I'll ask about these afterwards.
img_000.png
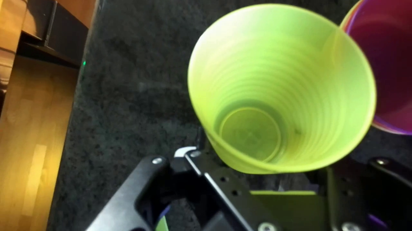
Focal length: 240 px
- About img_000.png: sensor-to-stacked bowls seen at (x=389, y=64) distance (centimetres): 22.1
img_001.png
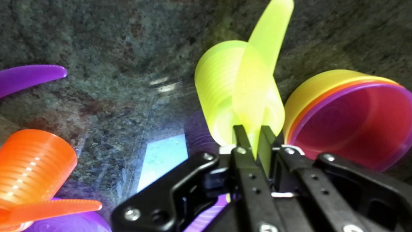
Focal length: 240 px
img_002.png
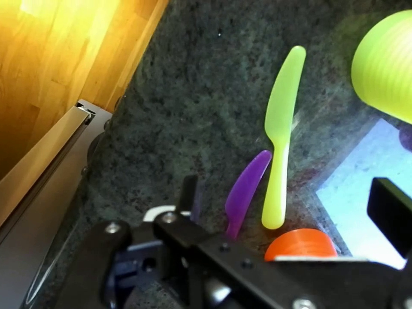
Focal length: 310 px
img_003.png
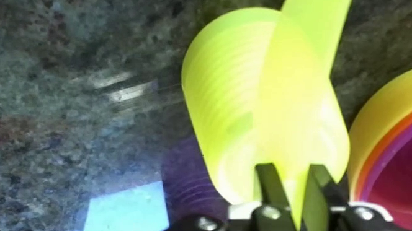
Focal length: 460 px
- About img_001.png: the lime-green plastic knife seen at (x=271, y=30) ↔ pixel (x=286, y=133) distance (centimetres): 12.5
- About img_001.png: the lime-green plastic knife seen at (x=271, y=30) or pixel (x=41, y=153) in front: lime-green plastic knife seen at (x=271, y=30)
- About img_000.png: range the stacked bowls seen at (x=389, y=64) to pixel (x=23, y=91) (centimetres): 134.4
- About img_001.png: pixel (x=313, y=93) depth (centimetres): 21.1
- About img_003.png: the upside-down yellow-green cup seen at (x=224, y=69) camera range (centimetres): 19.6
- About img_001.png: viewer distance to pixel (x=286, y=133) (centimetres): 22.8
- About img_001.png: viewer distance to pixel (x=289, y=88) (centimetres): 25.4
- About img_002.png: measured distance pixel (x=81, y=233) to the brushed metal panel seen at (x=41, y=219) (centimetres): 43.8
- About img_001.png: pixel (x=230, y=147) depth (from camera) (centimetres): 14.5
